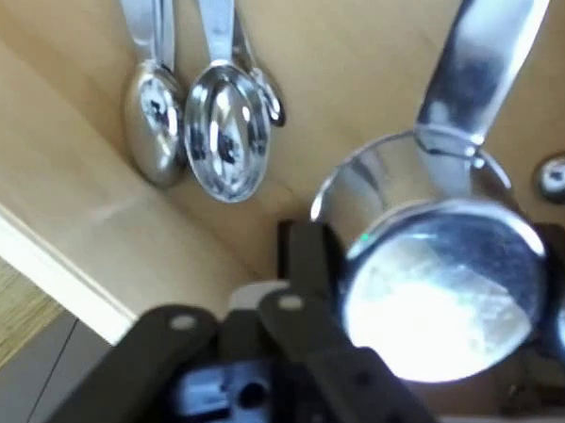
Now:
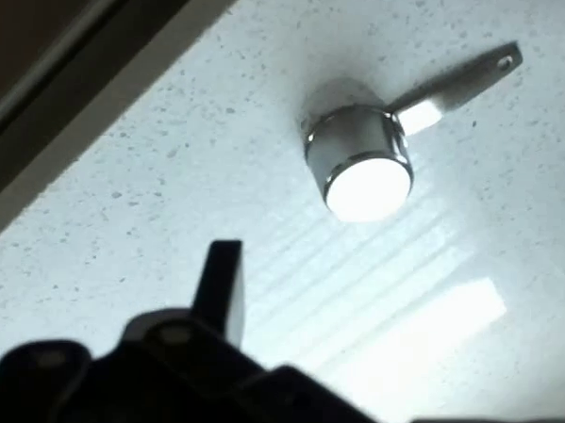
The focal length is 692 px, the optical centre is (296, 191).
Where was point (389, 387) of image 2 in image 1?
out of view
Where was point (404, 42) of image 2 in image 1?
out of view
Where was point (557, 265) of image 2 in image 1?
out of view
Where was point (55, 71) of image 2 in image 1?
out of view
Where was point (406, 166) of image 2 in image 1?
out of view
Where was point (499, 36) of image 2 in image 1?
out of view
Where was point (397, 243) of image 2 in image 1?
out of view
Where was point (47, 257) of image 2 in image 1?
out of view
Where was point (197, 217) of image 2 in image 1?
out of view
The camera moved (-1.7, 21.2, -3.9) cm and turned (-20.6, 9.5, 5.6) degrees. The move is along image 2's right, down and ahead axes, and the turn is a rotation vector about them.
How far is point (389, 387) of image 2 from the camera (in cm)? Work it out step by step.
In image 1: out of view, so can't triangulate
Estimated depth ≈ 54.4 cm
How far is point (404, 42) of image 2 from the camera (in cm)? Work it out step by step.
In image 1: out of view, so can't triangulate
Estimated depth ≈ 32.8 cm
